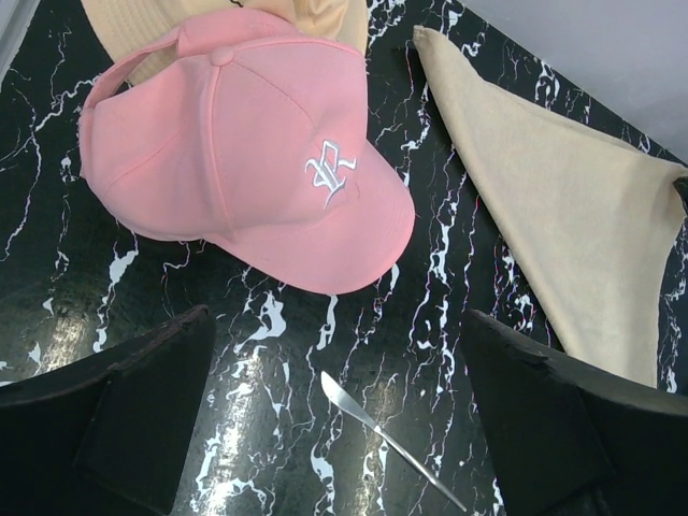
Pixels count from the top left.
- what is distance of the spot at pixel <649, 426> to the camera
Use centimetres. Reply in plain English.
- 6.1 cm from the camera.
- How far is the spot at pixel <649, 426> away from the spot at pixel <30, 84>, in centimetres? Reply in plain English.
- roughly 39.4 cm
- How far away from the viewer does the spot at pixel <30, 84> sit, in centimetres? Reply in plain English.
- The camera is 30.0 cm from the spot at pixel <30, 84>.
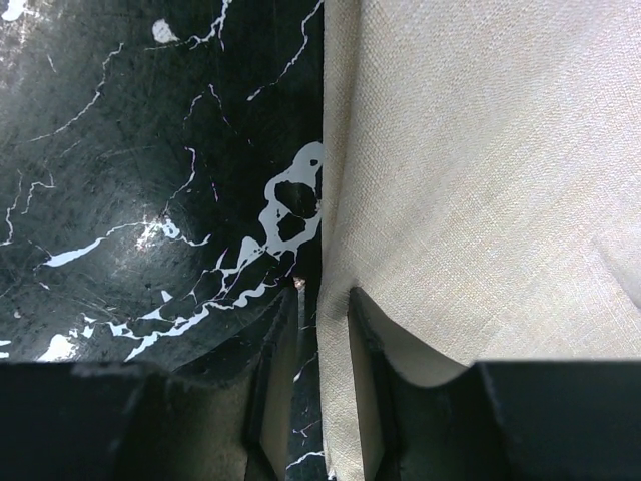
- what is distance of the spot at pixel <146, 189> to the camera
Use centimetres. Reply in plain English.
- 12.1 cm from the camera.
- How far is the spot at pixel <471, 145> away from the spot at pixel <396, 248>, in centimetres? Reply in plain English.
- roughly 4.4 cm
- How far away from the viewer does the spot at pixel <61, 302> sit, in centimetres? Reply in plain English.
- The camera is 12.9 cm from the spot at pixel <61, 302>.
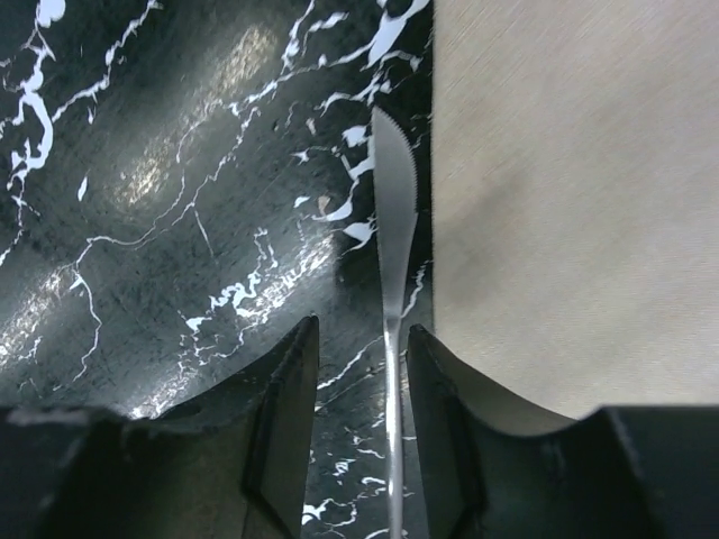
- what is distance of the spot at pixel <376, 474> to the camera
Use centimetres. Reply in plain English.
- 20.6 cm from the camera.
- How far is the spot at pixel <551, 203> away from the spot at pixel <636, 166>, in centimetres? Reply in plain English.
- roughly 2.9 cm
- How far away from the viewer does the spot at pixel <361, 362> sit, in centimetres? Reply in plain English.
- The camera is 18.4 cm from the spot at pixel <361, 362>.
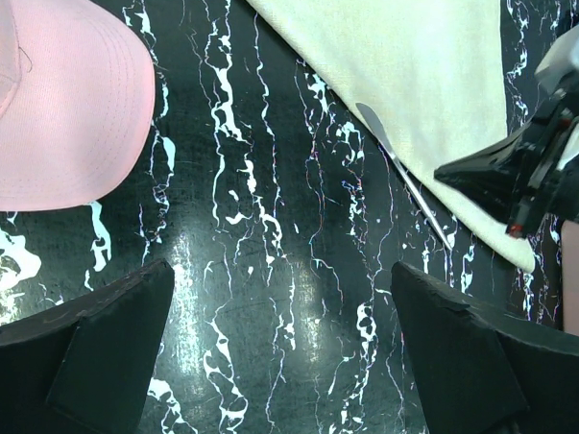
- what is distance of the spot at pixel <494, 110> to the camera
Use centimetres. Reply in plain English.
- 49.5 cm from the camera.
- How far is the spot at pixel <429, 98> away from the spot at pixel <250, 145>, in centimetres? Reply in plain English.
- roughly 23.7 cm
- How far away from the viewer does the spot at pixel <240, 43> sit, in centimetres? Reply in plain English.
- The camera is 32.9 cm from the spot at pixel <240, 43>.
